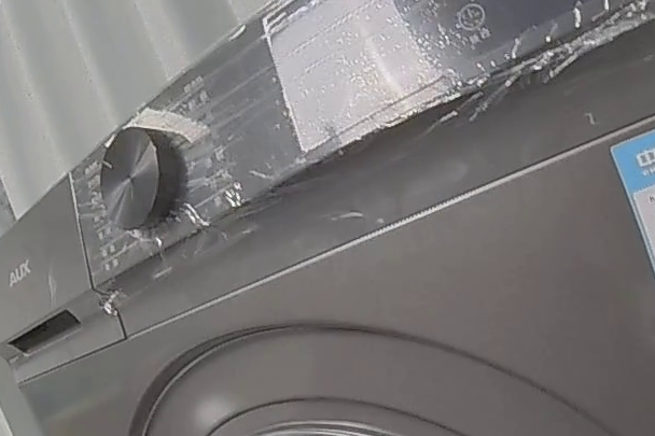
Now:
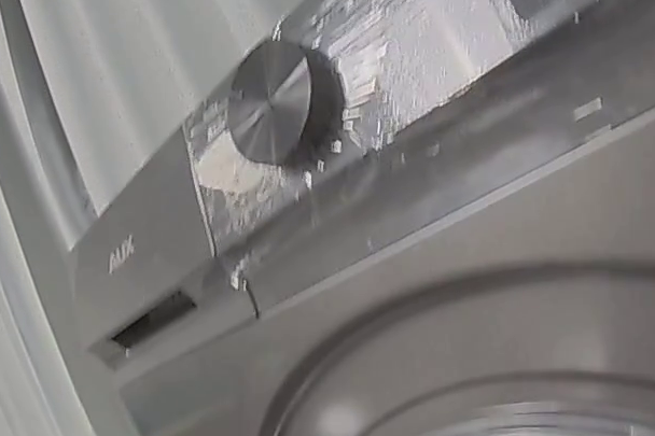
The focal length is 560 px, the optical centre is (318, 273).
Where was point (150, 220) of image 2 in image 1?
[43, 248]
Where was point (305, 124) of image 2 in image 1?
[154, 199]
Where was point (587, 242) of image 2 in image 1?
[354, 312]
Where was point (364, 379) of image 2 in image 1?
[206, 392]
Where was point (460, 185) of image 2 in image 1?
[266, 260]
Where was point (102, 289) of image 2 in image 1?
[4, 299]
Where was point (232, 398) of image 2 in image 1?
[108, 401]
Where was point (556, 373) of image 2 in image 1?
[342, 401]
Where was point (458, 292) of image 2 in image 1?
[270, 335]
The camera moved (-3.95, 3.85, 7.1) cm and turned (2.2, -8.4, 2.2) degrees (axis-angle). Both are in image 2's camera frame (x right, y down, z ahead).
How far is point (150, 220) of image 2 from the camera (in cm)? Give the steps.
Same point in image 1: (43, 248)
Lens distortion: too large to triangulate
Depth ≈ 34.8 cm
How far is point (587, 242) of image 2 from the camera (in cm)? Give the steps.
Same point in image 1: (354, 312)
Lens distortion: too large to triangulate
Depth ≈ 18.9 cm
